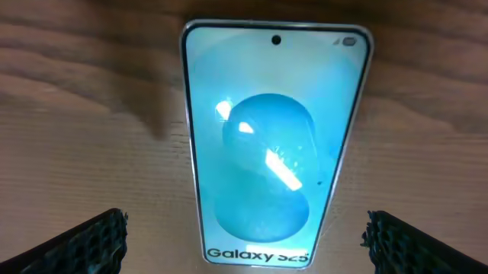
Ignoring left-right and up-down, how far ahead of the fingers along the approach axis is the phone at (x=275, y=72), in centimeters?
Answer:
2.4
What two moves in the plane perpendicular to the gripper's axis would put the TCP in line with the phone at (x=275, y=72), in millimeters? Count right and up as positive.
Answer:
(12, 53)
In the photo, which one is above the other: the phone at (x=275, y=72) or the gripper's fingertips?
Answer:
the phone at (x=275, y=72)
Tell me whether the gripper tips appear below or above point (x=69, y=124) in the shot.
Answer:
below
